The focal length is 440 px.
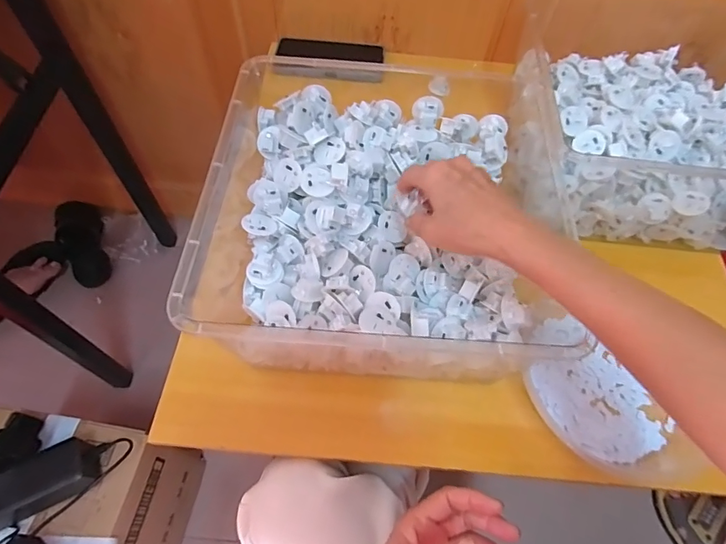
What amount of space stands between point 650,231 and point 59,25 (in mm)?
887

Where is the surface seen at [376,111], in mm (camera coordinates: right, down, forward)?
(14, -168, 457)

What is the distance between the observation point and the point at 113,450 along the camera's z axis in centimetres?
57.3

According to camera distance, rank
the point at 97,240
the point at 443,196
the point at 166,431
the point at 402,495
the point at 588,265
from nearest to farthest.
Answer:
the point at 588,265, the point at 443,196, the point at 166,431, the point at 402,495, the point at 97,240

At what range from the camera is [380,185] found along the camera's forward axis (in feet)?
1.451

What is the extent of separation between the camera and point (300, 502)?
368mm

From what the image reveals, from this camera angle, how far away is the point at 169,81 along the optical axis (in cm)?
75.6

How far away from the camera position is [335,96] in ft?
1.662

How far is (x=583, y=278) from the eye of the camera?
26.9cm

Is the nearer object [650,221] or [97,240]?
[650,221]

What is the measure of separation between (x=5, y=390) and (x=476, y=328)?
46.97 inches

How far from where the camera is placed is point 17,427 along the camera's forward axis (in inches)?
22.04

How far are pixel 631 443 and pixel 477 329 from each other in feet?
0.592

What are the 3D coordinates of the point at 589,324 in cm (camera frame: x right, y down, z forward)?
(14.2, 3.3, 27.2)

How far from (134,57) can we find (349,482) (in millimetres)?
741

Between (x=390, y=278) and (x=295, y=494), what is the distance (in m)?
0.205

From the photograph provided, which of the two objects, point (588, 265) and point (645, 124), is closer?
point (588, 265)

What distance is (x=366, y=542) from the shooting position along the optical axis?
0.360 metres

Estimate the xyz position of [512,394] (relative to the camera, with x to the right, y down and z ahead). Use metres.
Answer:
(0.144, 0.118, 0.419)

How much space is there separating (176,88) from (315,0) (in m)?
0.295

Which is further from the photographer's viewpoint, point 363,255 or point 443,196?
point 363,255

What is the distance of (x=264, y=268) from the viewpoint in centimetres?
40.7

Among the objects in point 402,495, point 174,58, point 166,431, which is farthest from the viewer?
point 174,58
